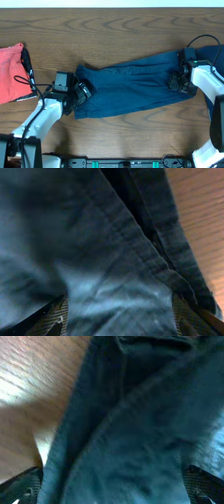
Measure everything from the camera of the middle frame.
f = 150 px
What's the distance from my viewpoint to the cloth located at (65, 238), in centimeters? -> It's 10 centimeters away.
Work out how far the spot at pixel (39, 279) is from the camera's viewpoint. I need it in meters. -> 0.11 meters.
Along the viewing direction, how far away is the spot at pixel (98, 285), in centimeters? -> The camera is 11 centimeters from the spot at pixel (98, 285).
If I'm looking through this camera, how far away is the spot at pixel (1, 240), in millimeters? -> Approximately 97 millimeters.
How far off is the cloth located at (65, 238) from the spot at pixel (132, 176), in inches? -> Just about 2 inches.
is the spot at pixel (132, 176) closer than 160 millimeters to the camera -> yes
